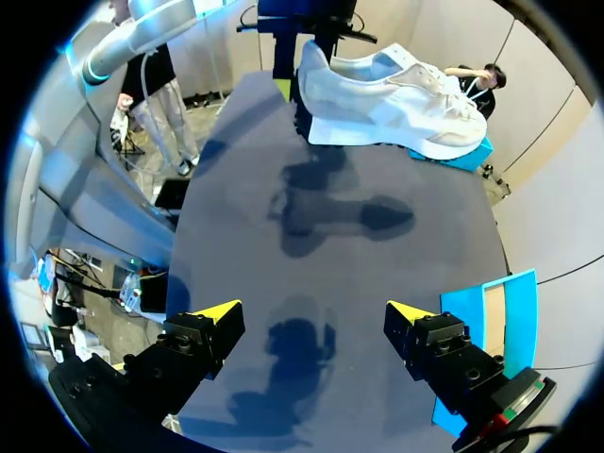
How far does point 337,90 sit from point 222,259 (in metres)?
0.383

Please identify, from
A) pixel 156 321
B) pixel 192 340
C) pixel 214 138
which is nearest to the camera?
pixel 192 340

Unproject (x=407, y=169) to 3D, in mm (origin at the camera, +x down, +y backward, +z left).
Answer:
(-183, -517, -270)

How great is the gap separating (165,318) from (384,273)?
3.172 ft

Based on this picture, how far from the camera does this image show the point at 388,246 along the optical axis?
42.9 centimetres

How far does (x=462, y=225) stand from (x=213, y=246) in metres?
0.665

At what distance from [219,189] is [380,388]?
0.608 m

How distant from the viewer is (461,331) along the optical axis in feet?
0.214

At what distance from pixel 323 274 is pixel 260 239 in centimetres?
15.2

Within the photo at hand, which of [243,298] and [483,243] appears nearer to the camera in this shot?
[243,298]

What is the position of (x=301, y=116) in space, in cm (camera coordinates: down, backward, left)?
(-13.6, -20.6, 1.6)

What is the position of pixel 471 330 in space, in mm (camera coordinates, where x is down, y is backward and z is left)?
(258, -351, -410)

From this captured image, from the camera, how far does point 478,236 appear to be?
0.456m

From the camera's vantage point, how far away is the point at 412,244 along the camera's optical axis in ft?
1.424

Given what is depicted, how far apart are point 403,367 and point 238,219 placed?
0.504 meters

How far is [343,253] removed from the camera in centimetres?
41.8

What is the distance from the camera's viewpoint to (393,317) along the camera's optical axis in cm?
10.3

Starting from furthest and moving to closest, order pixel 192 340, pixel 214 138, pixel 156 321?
pixel 156 321 → pixel 214 138 → pixel 192 340

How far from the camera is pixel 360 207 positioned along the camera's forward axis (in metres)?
0.461

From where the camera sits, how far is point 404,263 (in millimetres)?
416

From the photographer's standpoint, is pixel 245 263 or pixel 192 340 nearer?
pixel 192 340

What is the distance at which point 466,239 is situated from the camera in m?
0.449
